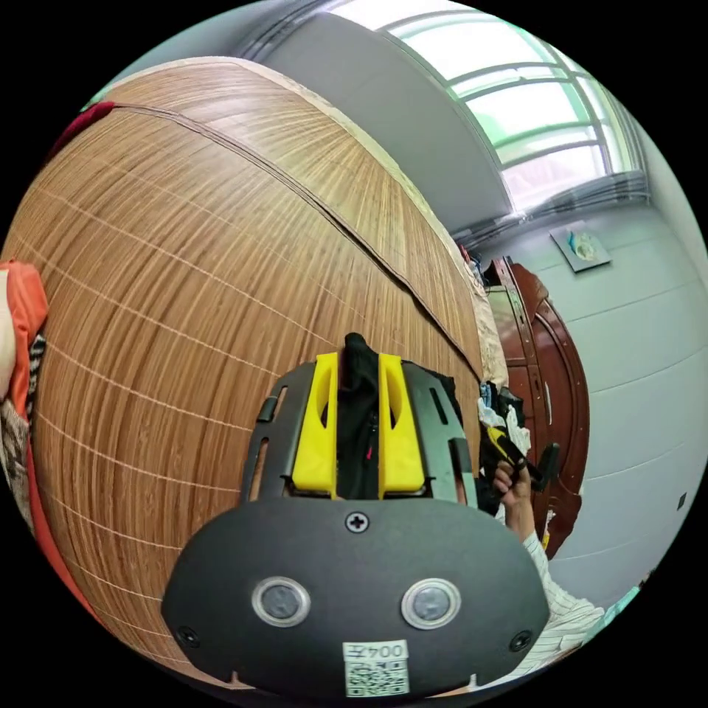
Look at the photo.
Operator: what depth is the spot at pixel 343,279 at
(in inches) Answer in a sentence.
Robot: I'd estimate 19.8in.
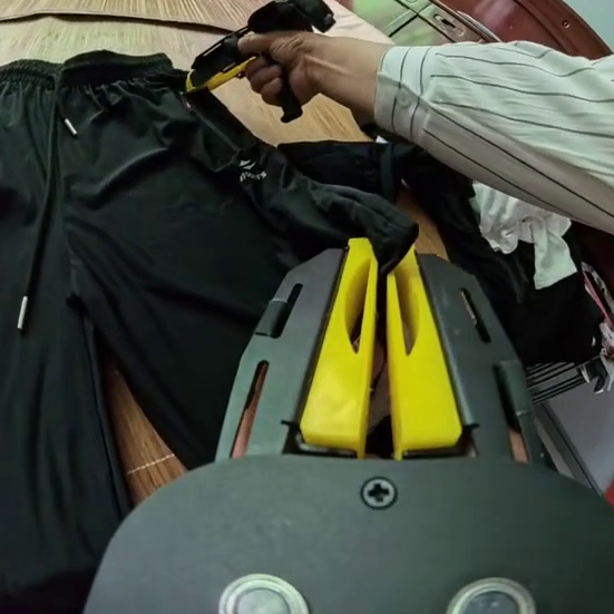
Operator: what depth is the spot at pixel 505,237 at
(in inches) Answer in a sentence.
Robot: I'd estimate 34.0in.
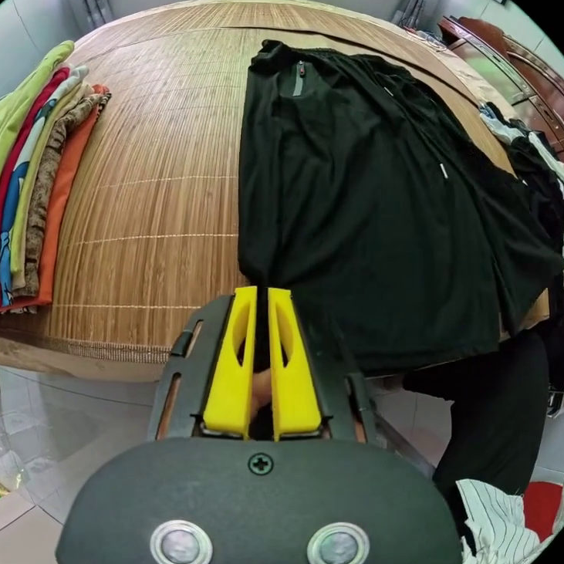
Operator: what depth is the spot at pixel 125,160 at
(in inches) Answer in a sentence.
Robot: I'd estimate 14.1in.
